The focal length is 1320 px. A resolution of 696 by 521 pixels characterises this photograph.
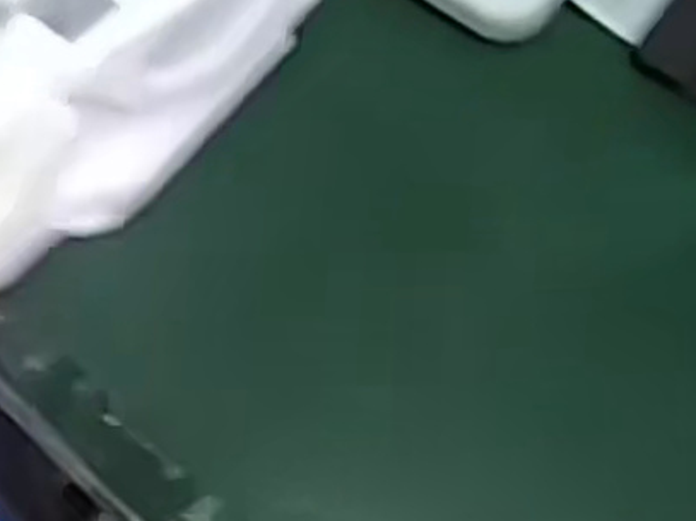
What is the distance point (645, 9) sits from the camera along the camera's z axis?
68.9 cm

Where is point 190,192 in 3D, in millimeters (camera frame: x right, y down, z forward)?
(-76, -34, 646)

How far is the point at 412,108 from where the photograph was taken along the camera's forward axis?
634mm

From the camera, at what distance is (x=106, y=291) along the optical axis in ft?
2.131

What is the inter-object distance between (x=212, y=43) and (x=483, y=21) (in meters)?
0.167

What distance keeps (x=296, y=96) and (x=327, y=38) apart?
0.042 m

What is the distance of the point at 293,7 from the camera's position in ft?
2.081

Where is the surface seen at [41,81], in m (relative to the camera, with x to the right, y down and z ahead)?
(-0.113, -0.067, 0.490)

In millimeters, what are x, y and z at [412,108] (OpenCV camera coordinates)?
(32, -74, 634)

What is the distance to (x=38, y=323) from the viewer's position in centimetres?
64.6

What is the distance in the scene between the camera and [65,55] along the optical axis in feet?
1.625

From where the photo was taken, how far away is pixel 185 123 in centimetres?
60.4

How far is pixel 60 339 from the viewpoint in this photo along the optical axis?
2.122 feet

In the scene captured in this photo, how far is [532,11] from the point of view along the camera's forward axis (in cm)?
67.8
